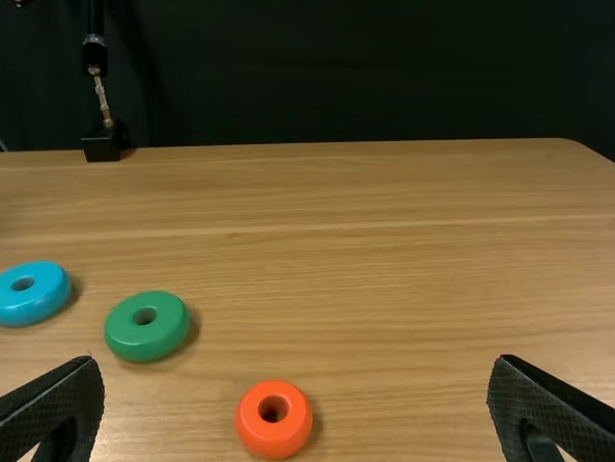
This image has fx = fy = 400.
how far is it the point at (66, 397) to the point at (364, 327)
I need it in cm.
Roughly 24.6 centimetres in a straight line.

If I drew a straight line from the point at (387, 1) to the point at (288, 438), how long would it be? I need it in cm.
Around 59.8 centimetres, point to point.

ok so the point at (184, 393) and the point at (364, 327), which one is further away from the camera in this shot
Looks like the point at (364, 327).

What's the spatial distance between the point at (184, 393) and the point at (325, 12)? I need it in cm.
It comes to 55.7 centimetres.

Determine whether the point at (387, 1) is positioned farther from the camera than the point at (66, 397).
yes

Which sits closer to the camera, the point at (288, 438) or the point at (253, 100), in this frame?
That's the point at (288, 438).

